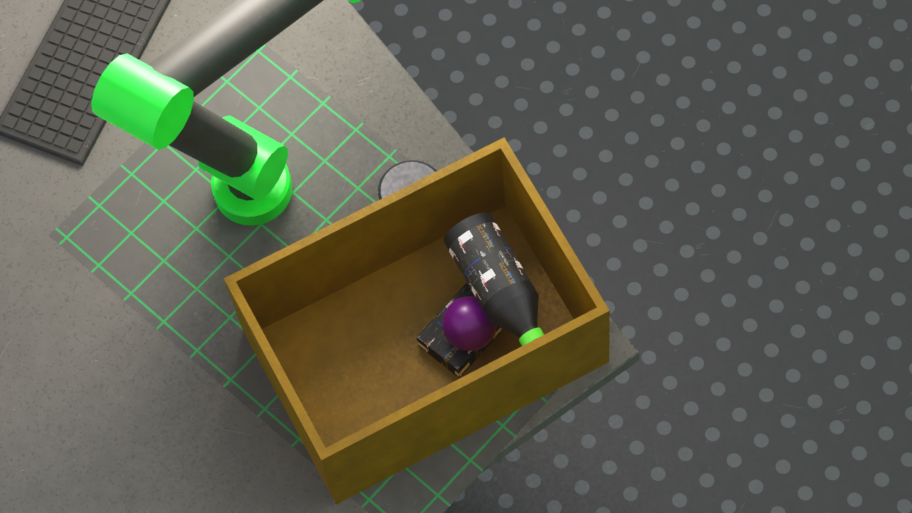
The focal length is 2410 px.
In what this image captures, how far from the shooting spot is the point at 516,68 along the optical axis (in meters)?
4.068

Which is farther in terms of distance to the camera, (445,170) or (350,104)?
(350,104)

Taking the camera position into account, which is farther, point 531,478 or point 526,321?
point 531,478

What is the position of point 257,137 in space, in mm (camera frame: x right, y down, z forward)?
(-246, -147, 2989)

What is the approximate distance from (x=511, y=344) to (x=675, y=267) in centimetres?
95.9

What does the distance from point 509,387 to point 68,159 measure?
2.230 ft

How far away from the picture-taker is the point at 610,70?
405.7cm

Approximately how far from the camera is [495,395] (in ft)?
9.459

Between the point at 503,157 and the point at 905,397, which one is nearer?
the point at 503,157

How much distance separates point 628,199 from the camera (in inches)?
155.94

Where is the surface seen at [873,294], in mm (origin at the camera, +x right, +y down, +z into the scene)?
(669, 61, 3871)

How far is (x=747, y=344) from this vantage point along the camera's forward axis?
12.629 ft

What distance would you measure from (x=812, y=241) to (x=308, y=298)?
1182mm

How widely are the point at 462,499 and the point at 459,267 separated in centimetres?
92.8

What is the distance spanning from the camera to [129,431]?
2.984 metres

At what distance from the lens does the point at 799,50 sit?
405.3 cm

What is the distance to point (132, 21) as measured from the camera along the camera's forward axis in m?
3.197
